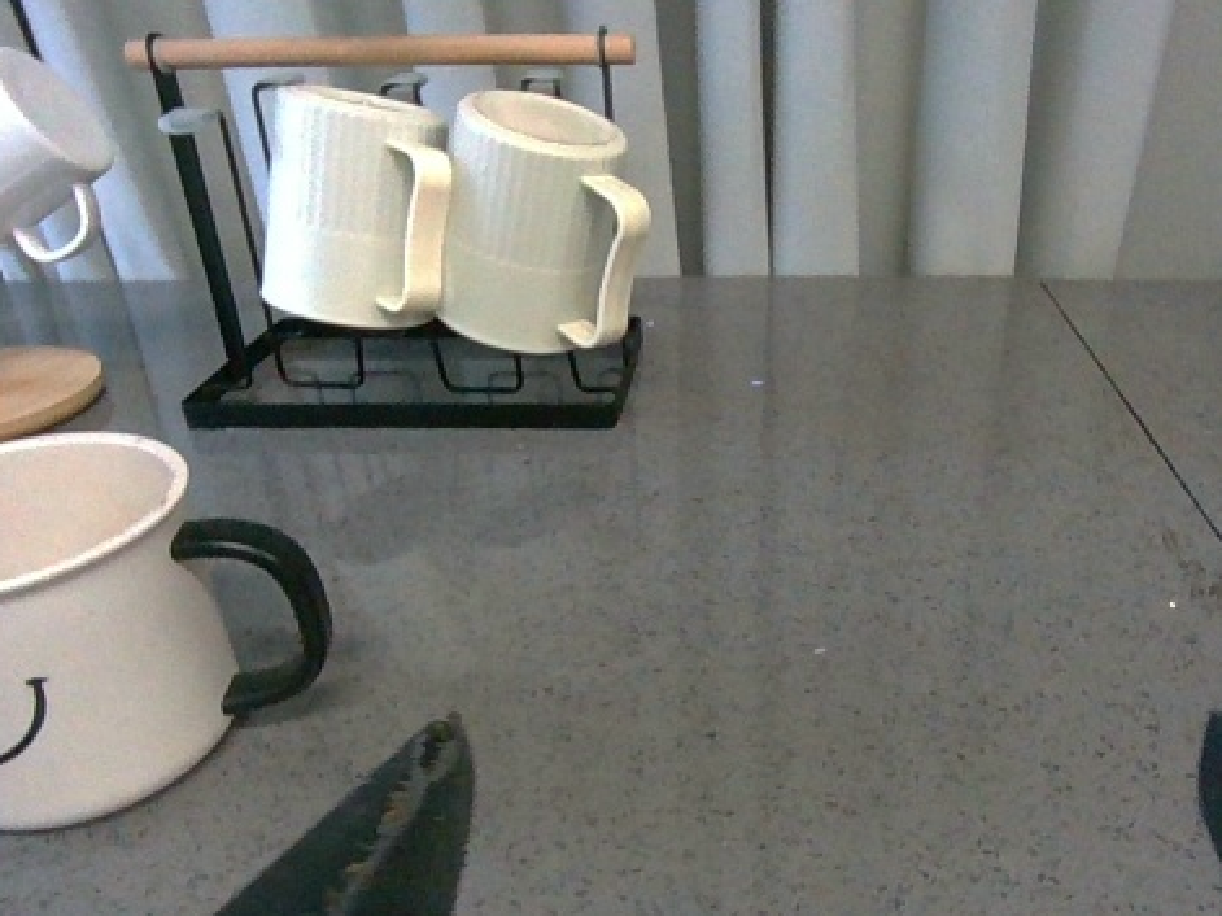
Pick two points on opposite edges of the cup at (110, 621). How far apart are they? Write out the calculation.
Actual span ≈ 11.2 cm
Edge pixels: (110, 434), (110, 810)
Span in the image = 810 − 434 = 376 px
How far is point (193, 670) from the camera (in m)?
0.298
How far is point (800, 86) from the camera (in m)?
0.657
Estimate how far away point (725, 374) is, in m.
0.568
